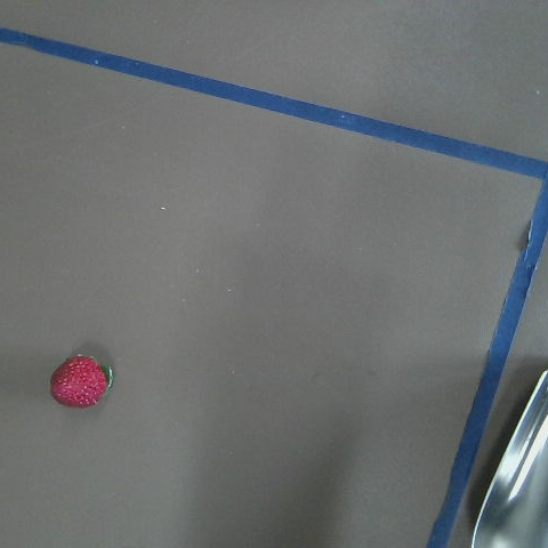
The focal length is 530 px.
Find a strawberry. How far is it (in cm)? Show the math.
Pixel: (80, 381)
Opposite edges: (66, 404), (94, 358)
Size in the image = √((94 - 66)² + (404 - 358)²) = 54 px
Actual size ≈ 3.0 cm
Depth = focal length × actual size / size in the image = 530 × 3.0 / 54 = 29.4 cm
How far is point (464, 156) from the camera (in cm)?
30.0
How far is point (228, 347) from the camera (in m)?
0.320
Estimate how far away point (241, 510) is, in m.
0.315
